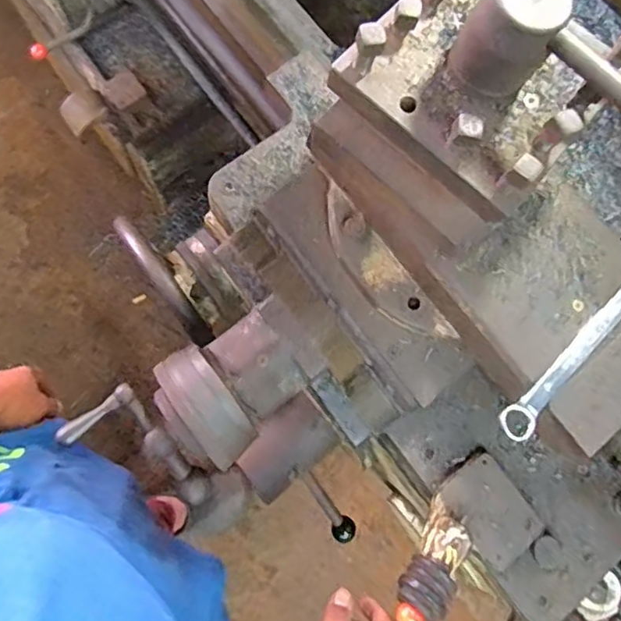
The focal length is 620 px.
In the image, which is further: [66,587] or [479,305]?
[479,305]

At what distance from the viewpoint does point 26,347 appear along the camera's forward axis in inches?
55.86

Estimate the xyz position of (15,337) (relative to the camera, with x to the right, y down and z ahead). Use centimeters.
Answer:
(-68.2, 4.8, 142.8)

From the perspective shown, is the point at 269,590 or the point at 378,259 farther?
the point at 269,590

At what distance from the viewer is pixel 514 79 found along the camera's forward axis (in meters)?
0.331

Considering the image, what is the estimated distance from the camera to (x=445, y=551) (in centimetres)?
52.1

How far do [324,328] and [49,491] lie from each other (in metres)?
0.301

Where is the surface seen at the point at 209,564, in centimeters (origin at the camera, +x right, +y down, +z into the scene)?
(-11.1, 26.2, 72.1)

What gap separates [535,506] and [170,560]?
0.340 metres

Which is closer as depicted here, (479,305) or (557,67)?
(557,67)

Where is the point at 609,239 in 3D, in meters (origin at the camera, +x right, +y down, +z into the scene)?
(0.232, -0.060, 0.485)

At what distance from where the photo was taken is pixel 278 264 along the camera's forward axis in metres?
0.549

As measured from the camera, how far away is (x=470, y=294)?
467 millimetres

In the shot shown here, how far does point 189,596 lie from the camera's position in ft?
2.032

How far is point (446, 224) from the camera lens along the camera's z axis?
1.385 ft

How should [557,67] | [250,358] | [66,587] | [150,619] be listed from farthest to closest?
[250,358]
[150,619]
[66,587]
[557,67]

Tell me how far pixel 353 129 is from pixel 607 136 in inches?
11.28

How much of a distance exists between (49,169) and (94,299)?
34.9 centimetres

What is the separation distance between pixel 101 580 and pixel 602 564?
0.406 metres

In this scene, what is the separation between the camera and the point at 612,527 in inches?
22.59

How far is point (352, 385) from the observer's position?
0.560 m

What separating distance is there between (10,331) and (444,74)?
4.376 feet

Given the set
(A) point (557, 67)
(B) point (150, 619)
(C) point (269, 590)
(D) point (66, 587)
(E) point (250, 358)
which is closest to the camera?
(A) point (557, 67)
